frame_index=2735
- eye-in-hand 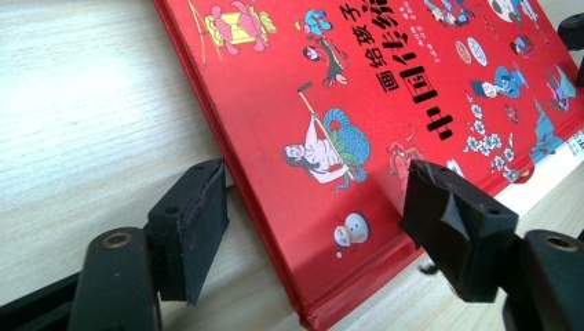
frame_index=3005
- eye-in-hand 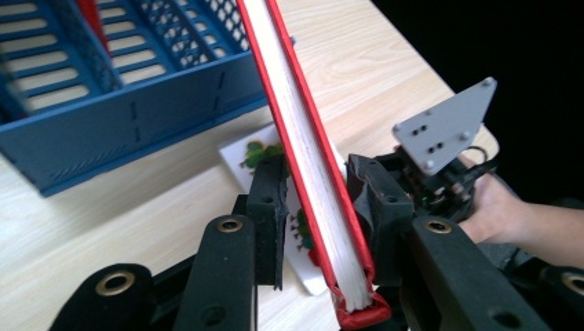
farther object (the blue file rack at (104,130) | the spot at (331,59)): spot at (331,59)
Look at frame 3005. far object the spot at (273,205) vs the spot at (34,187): spot at (34,187)
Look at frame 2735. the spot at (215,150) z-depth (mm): 111
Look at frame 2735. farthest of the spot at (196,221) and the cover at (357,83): cover at (357,83)
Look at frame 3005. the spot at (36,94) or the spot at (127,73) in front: spot at (36,94)
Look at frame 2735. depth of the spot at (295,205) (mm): 85
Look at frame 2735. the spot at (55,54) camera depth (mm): 101
